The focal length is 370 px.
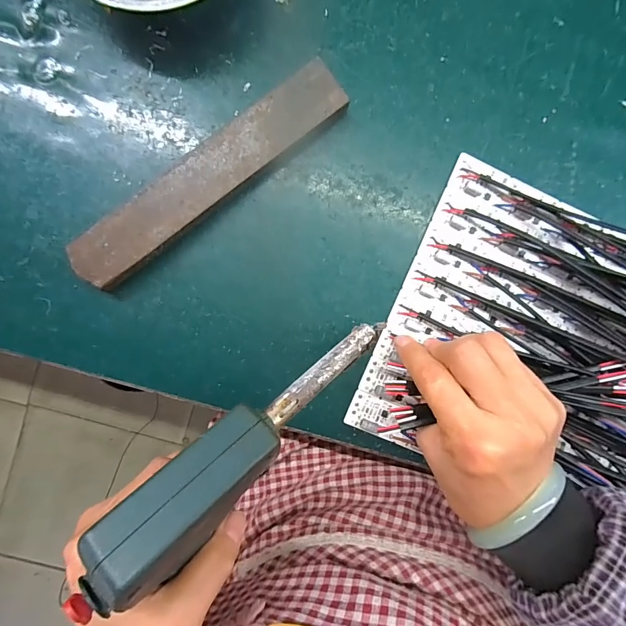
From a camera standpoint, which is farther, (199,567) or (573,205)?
(573,205)

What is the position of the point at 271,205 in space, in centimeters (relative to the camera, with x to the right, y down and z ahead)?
(-2.8, -7.3, 25.3)

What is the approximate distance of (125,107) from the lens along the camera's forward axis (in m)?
0.243

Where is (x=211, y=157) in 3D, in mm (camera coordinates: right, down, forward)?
(-63, -97, 234)

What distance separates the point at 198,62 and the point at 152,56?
1.14 inches

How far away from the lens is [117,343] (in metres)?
0.253

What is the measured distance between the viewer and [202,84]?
246mm

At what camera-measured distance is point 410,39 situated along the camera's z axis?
0.830ft

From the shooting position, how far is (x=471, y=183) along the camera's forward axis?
258mm

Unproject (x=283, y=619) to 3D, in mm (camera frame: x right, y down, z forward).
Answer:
(-17, 174, 213)

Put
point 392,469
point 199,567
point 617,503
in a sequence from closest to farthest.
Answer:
point 199,567 < point 617,503 < point 392,469

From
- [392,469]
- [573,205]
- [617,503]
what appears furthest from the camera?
[392,469]

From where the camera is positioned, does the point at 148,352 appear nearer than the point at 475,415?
No

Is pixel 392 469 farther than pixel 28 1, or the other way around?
pixel 392 469

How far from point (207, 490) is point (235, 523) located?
7.7 centimetres

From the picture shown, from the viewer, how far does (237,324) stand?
0.840ft

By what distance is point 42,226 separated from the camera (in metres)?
0.245

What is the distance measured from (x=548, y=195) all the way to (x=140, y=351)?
11.97 inches

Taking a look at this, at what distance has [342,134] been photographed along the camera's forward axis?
0.832ft

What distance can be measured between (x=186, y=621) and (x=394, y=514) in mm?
186

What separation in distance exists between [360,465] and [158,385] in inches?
7.67

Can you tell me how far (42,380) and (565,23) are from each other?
1154 millimetres

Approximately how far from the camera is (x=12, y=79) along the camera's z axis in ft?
0.782
